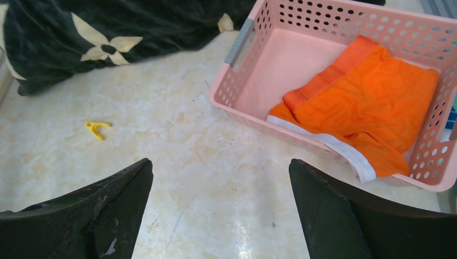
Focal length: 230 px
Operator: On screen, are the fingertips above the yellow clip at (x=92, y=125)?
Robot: No.
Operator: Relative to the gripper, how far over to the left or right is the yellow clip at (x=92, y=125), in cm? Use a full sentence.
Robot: Seen from the wrist camera, the yellow clip at (x=92, y=125) is offset from the fingertips by 26.1 cm to the left.
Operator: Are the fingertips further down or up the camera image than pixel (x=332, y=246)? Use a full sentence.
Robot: The fingertips are further up in the camera image.
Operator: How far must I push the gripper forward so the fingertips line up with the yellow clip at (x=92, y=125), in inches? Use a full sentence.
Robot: The remaining forward travel before the fingers are even with the yellow clip at (x=92, y=125) is 8.7 in.
